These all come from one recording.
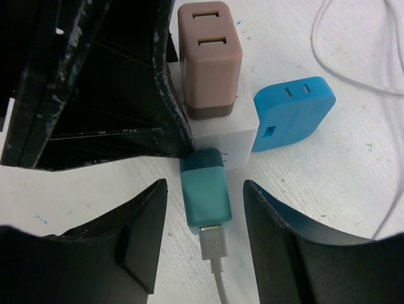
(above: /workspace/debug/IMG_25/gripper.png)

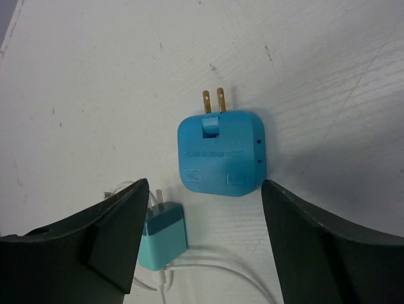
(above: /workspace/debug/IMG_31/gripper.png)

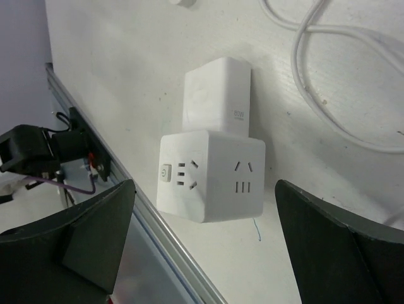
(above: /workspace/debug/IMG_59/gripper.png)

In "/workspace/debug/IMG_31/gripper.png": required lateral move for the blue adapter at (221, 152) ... Right.
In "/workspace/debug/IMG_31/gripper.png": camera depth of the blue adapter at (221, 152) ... 16.7 centimeters.
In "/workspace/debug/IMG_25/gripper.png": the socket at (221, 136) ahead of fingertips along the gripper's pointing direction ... 1.6 centimeters.
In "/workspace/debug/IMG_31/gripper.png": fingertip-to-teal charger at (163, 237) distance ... 7.9 centimeters.
